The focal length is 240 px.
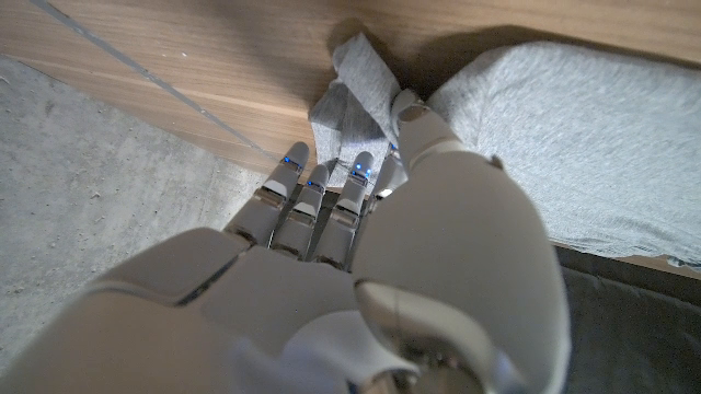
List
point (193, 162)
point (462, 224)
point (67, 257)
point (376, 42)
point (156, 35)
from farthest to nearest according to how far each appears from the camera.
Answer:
point (193, 162)
point (67, 257)
point (156, 35)
point (376, 42)
point (462, 224)

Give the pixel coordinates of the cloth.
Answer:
(356, 92)

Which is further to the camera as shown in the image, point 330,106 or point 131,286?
point 330,106

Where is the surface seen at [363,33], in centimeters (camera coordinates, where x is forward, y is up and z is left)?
(11.7, 7.6, -0.8)

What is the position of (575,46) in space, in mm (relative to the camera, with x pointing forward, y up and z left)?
(97, 58, -92)

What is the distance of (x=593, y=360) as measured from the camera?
587 millimetres

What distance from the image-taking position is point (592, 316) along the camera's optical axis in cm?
60.0

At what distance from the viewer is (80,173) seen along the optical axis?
371 millimetres

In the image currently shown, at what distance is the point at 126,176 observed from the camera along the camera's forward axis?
0.435 m

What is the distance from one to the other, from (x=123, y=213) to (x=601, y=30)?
617 millimetres

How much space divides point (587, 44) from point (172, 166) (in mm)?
624

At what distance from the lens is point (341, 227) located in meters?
0.126

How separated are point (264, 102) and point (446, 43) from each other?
168 millimetres

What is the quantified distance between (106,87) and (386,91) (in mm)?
376

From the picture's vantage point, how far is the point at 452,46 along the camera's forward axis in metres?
0.112

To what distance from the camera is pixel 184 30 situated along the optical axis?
152 millimetres

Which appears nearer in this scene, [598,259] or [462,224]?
[462,224]

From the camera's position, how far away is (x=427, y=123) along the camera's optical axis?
9.4 centimetres
